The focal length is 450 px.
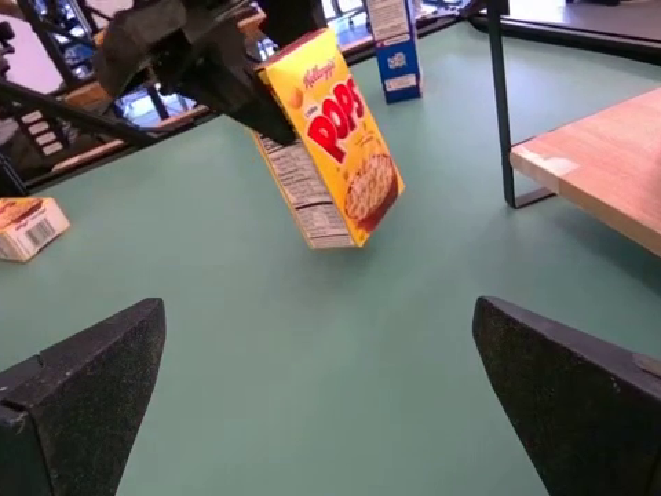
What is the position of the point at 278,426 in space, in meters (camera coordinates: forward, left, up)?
(0.232, 0.027, -0.093)

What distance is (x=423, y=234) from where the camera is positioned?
0.326 metres

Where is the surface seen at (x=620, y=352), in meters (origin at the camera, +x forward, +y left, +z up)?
(0.080, -0.049, -0.018)

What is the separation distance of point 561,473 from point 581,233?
0.235 meters

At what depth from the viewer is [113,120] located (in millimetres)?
640

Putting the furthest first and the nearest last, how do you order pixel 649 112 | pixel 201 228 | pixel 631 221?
pixel 201 228, pixel 649 112, pixel 631 221

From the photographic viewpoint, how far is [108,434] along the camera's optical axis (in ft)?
0.250

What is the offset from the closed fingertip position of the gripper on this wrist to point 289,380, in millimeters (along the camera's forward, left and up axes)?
(144, 24, -58)

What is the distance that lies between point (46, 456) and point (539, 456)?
0.086 meters

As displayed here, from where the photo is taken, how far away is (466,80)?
52.3 centimetres

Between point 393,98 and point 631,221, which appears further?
point 393,98

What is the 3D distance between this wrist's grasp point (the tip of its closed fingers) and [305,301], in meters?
0.196

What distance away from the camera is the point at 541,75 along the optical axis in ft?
1.561

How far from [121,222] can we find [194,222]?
117 mm

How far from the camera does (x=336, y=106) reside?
0.877 ft

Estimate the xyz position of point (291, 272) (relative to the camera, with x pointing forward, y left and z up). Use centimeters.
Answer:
(33.3, 3.0, -1.8)

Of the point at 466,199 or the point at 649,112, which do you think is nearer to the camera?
the point at 649,112

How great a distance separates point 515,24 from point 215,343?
21.71 inches

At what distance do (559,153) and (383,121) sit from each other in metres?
0.252

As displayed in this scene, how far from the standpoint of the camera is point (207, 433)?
241 millimetres

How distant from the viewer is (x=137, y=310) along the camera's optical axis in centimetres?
9.3

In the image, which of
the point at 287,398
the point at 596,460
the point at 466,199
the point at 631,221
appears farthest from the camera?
the point at 466,199

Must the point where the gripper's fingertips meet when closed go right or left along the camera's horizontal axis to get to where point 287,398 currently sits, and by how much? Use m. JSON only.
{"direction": "left", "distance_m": 0.024}

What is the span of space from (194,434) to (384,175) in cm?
19.7

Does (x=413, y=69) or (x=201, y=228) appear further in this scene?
(x=413, y=69)

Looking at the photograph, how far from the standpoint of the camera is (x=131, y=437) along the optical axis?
0.283 ft

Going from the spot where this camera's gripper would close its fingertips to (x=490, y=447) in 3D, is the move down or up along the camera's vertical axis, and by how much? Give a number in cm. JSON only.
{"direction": "down", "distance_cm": 6.7}
